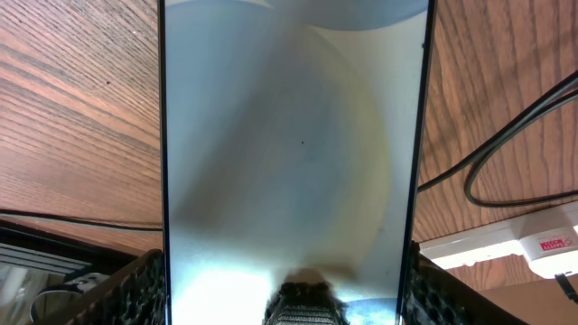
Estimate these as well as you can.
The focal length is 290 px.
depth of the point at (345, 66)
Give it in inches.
2.9 in
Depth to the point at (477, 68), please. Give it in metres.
0.160 m
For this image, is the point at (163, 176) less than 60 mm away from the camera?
No
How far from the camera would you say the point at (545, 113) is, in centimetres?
18.9 cm
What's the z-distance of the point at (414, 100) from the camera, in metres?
0.076 m
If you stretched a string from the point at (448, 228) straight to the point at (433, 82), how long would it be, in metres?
0.237 m
